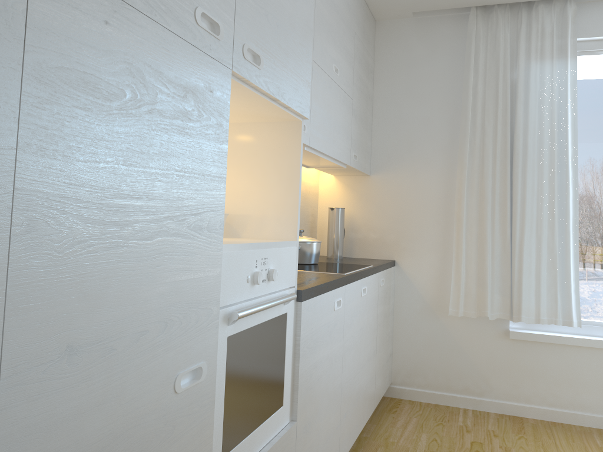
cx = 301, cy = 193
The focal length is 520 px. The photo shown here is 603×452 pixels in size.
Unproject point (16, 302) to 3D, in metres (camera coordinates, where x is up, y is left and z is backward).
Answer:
(-0.15, 0.38, -0.70)

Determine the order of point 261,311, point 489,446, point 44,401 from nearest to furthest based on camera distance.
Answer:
point 44,401
point 261,311
point 489,446

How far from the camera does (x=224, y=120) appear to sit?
1.25 metres

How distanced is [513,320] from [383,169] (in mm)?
1316

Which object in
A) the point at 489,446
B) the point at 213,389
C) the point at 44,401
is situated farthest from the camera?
the point at 489,446

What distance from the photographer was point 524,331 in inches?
133

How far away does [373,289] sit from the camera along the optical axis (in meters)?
2.97

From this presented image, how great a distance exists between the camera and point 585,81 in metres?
3.45

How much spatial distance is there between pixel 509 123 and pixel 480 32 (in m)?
0.67

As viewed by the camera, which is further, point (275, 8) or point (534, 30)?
point (534, 30)

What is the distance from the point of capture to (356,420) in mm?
2641

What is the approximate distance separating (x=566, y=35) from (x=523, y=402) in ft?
7.82

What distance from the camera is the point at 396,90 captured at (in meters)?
3.77

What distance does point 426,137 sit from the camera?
12.1 feet

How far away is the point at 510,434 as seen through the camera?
3059 millimetres

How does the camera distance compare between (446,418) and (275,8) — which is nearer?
(275,8)

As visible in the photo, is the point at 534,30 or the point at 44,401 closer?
the point at 44,401

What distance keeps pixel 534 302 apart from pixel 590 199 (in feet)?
2.56

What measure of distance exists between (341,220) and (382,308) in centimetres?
69

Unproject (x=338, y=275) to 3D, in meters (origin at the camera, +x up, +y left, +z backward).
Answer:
(-0.38, -0.17, -2.39)

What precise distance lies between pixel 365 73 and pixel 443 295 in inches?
63.6

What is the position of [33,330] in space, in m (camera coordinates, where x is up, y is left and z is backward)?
(-0.19, 0.38, -0.73)

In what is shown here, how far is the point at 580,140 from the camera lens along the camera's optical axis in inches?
135
